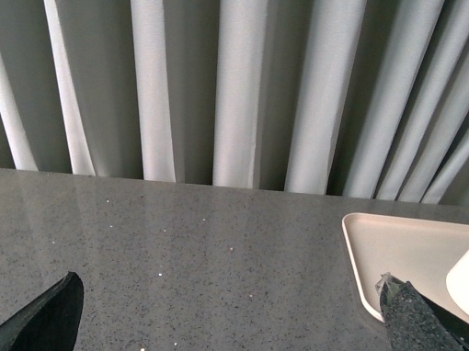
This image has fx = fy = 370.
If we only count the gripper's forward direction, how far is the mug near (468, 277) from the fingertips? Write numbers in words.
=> twenty-three centimetres
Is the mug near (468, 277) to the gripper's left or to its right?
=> right
